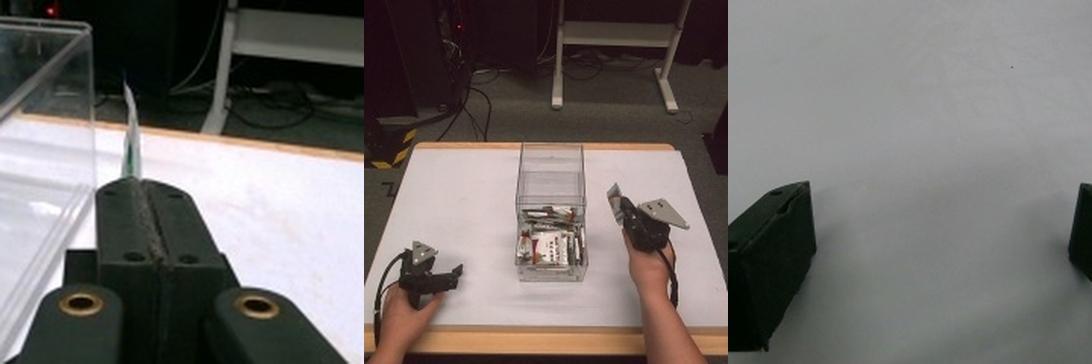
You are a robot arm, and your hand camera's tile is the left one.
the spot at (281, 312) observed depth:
0.073 m
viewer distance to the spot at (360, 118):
2.049 m
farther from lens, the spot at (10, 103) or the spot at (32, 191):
The spot at (32, 191)
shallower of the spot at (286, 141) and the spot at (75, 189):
The spot at (75, 189)
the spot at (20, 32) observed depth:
0.287 m
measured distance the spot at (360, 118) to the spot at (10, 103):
1.993 m
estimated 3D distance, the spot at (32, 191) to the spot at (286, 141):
1.677 m
